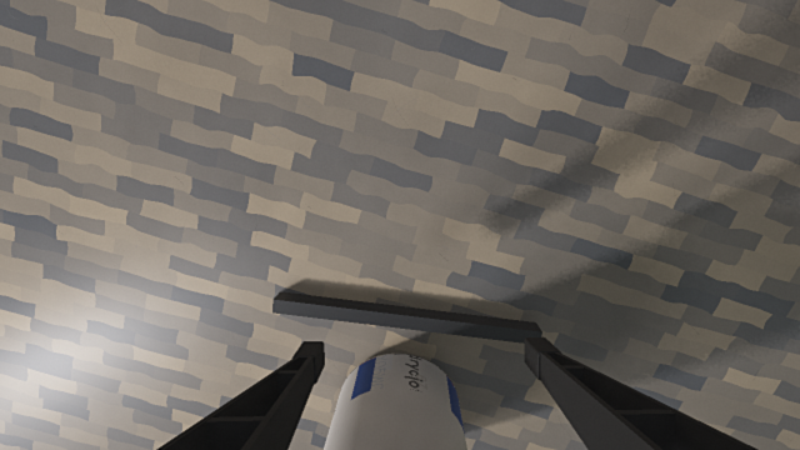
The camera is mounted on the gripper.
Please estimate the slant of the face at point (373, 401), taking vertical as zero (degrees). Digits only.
0

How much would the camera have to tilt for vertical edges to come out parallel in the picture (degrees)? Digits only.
76

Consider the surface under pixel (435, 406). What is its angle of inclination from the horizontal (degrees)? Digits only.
90

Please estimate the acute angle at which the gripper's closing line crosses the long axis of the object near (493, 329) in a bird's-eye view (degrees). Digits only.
7

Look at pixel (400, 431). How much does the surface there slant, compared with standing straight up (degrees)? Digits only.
0

